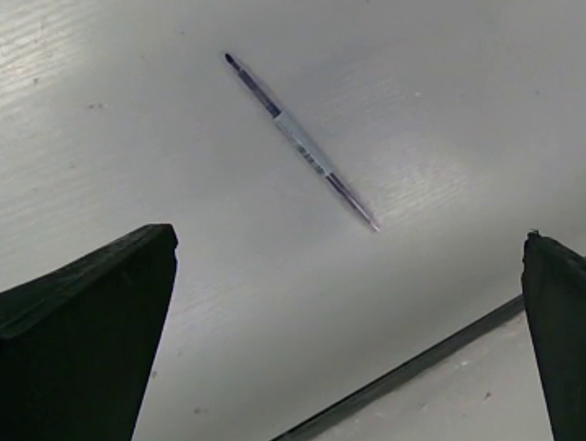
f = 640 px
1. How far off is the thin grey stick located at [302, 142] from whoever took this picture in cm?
38.7 cm
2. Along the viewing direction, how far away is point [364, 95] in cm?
39.2 cm
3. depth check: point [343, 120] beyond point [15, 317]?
yes
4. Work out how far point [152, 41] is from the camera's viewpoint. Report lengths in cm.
35.2 cm
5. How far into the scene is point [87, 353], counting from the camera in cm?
11.2 cm
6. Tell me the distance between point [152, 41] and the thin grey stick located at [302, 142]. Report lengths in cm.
10.2 cm
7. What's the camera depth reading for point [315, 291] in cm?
41.8 cm
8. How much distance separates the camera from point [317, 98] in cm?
38.4 cm
